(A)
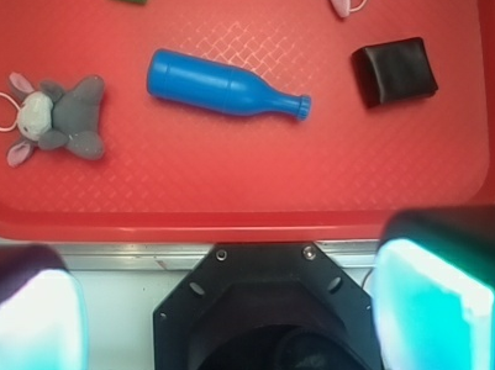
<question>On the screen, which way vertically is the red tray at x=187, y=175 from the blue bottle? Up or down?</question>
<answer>down</answer>
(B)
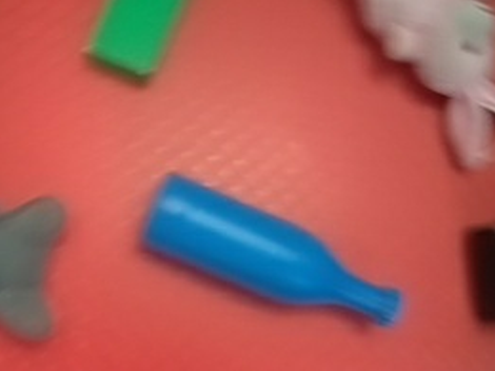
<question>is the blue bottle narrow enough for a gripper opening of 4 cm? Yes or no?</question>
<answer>yes</answer>
